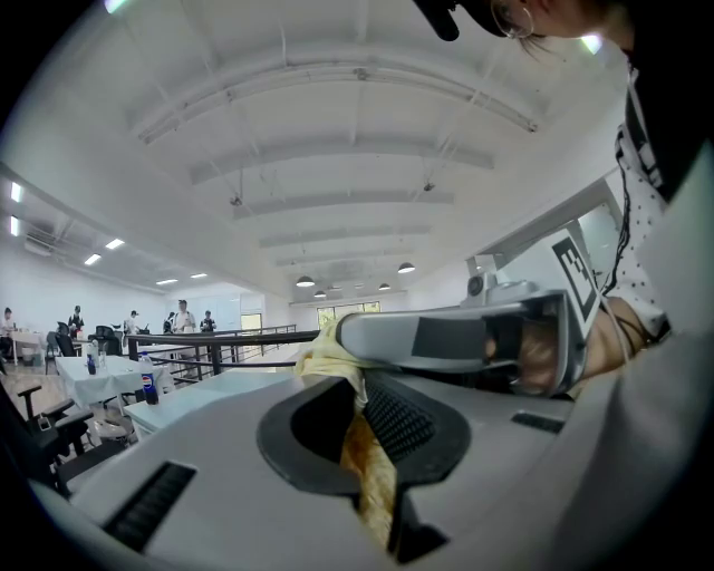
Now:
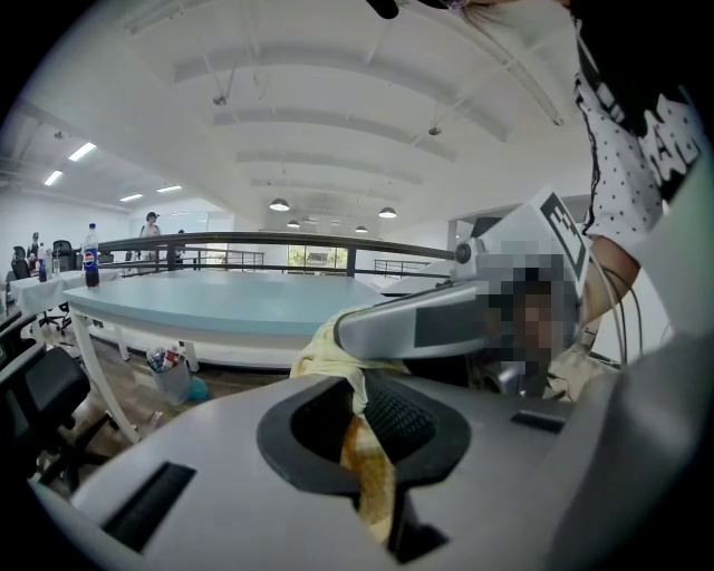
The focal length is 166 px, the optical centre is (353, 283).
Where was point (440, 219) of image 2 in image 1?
[456, 260]
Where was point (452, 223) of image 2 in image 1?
[470, 261]
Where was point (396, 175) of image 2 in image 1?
[405, 231]
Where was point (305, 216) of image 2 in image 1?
[329, 285]
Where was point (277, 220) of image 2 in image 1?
[304, 293]
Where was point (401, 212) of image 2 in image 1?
[418, 264]
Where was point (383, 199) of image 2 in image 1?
[398, 254]
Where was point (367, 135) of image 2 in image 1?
[370, 204]
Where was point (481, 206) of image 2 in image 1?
[491, 239]
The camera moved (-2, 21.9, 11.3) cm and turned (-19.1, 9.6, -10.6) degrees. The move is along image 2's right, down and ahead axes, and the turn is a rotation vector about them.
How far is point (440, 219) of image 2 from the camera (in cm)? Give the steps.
Same point in image 1: (456, 260)
Lens distortion: too large to triangulate
Depth by eye ≈ 409.3 cm
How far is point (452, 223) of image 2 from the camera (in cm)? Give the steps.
Same point in image 1: (470, 261)
Lens distortion: too large to triangulate
Depth by eye ≈ 398.3 cm
